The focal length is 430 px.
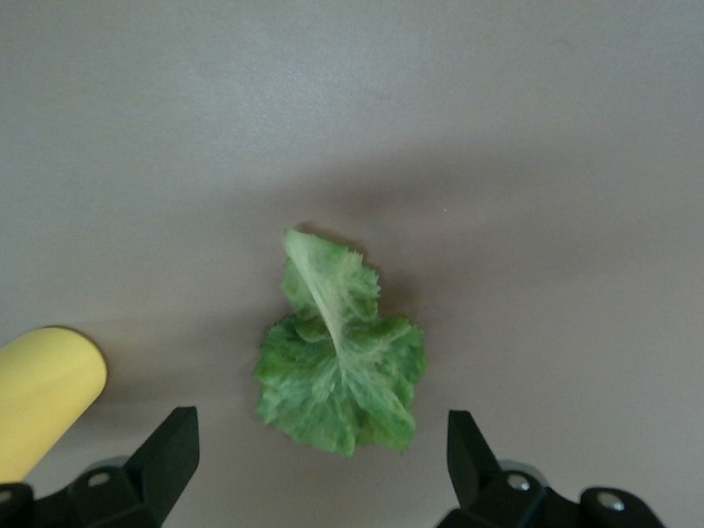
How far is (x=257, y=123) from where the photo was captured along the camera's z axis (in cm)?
25.0

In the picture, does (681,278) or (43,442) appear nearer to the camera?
(43,442)

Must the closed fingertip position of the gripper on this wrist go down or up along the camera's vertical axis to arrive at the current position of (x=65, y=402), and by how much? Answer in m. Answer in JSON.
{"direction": "down", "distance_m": 0.021}

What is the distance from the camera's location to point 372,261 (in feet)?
0.910

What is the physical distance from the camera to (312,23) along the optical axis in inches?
9.26

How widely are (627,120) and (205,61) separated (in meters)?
0.252

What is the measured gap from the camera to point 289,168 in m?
0.258

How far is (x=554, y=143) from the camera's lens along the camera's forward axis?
0.845 feet

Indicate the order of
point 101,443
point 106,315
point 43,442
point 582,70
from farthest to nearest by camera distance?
point 101,443
point 106,315
point 582,70
point 43,442

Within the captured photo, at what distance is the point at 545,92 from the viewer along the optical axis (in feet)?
0.816

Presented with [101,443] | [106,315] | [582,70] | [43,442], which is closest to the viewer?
[43,442]

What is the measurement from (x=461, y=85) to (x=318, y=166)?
0.315 feet

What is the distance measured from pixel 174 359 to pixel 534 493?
25.7 centimetres

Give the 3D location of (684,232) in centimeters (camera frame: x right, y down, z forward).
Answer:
(21.6, -2.2, 27.6)

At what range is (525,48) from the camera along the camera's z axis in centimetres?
24.2

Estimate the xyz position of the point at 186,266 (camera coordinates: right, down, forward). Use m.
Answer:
(-0.109, 0.001, 0.275)

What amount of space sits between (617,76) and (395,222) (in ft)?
0.509

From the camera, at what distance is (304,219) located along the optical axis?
26.8 cm

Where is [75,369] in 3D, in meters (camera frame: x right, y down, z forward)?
(-0.176, 0.065, 0.265)

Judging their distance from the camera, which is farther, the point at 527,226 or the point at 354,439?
the point at 354,439

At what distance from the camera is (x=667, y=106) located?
0.829 ft

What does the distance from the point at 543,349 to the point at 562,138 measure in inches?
5.64

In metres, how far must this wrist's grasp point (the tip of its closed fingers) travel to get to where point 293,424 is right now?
0.152

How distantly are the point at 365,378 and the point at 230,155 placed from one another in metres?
0.166

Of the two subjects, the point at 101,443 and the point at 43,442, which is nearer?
the point at 43,442

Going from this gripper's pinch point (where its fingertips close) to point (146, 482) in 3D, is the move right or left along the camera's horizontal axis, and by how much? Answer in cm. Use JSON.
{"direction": "left", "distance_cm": 4.5}

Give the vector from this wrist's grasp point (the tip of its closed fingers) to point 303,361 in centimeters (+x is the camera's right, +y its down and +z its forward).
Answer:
(-2.4, 0.4, 12.2)
